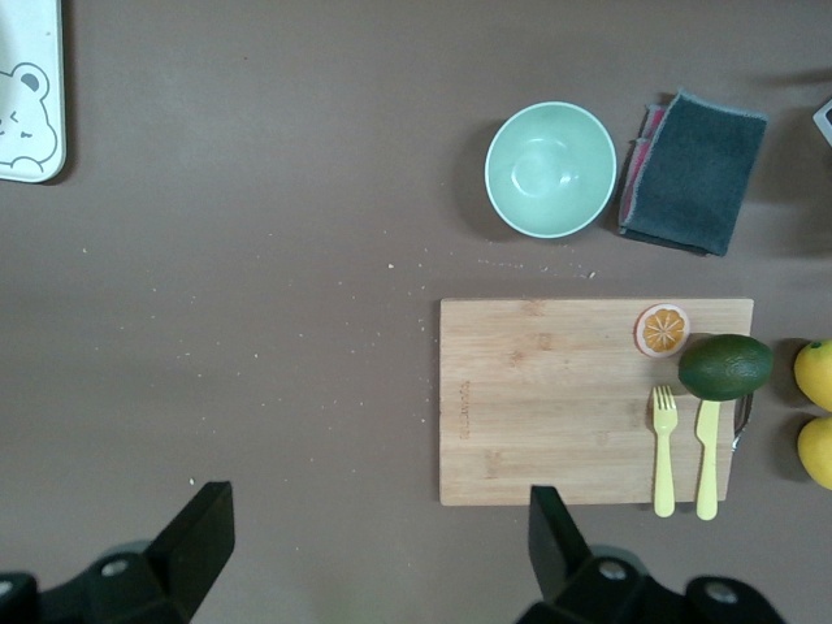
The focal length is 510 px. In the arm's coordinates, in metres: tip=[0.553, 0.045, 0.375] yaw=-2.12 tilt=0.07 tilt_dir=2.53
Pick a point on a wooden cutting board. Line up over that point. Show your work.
Wooden cutting board: pixel (547, 380)
Going straight down, the gripper lands at: (406, 303)
Gap right in the image ~ 0.150 m
Gap up in the image ~ -0.083 m
Image right, in the arm's axes = (cos(yaw), sin(yaw)) = (cos(-2.12), sin(-2.12)) = (-0.522, -0.853)
Image up, in the arm's axes = (-sin(yaw), cos(yaw)) = (0.853, -0.522)
Move = gap right * image right + gap up * image up = 0.150 * (-0.522, -0.853) + (-0.083) * (0.853, -0.522) = (-0.149, -0.085) m
New position = tip + move = (0.553, 0.045) + (-0.149, -0.085) = (0.404, -0.040) m
Distance to move = sqrt((-0.149)**2 + (-0.085)**2) = 0.172 m
Already lined up (within 0.02 m)? 0.172 >= 0.02, so no
